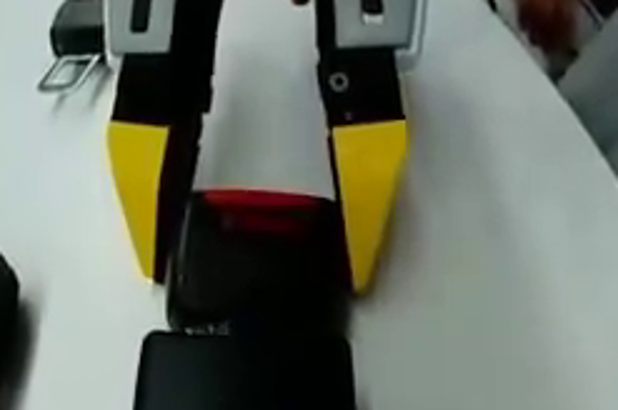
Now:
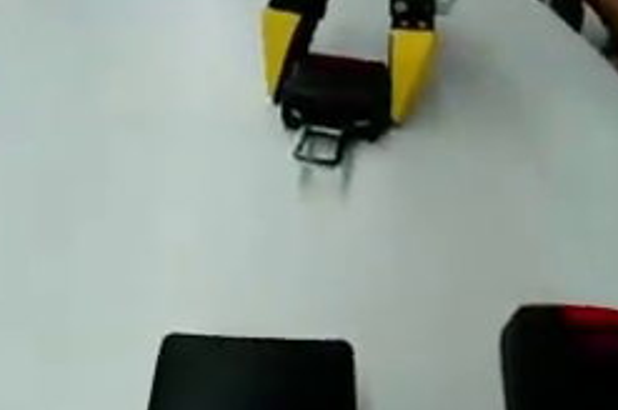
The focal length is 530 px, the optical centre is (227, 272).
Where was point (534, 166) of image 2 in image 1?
[303, 65]
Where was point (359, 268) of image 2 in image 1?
[83, 174]
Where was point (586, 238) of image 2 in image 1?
hidden
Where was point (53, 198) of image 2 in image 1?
out of view
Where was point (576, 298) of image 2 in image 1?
[304, 185]
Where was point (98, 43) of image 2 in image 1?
out of view
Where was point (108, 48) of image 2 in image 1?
out of view
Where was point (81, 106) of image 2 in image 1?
out of view
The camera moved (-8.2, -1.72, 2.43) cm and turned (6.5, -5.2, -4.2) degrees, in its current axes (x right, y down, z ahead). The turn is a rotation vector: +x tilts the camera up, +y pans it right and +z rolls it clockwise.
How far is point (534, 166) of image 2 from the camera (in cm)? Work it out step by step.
In image 1: (303, 65)
Lens distortion: too large to triangulate
Depth by eye ≈ 21.8 cm
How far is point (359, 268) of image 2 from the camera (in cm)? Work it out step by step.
In image 1: (83, 174)
Lens distortion: small
Without the rotation = (83, 174) rotated by (-6.5, 5.2, 4.2) degrees = (140, 228)
Shift in x = 140 - 359 = -219 px
Pixels from centre = 140 - 227 = -87 px
Depth = (focal length * move right - pixels from centre * move ahead) / shift = (530 * (-8.2) - (-87) * 2.43) / (-219) = (-4346 - (-211.41)) / (-219) = -4134.59 / (-219) = 18.9 cm
